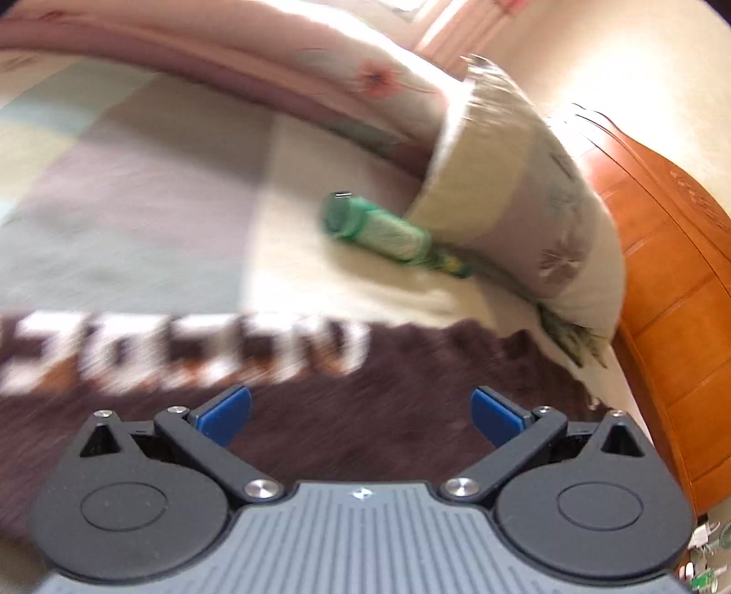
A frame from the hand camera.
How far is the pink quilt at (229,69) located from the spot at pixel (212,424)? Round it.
58 centimeters

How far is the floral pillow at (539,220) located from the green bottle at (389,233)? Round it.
28 centimeters

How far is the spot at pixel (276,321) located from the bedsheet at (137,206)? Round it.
17 centimeters

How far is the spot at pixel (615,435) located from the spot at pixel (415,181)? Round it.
65 centimeters

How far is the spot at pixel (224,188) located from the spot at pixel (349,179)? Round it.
22 centimeters

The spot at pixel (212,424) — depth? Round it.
10 centimeters

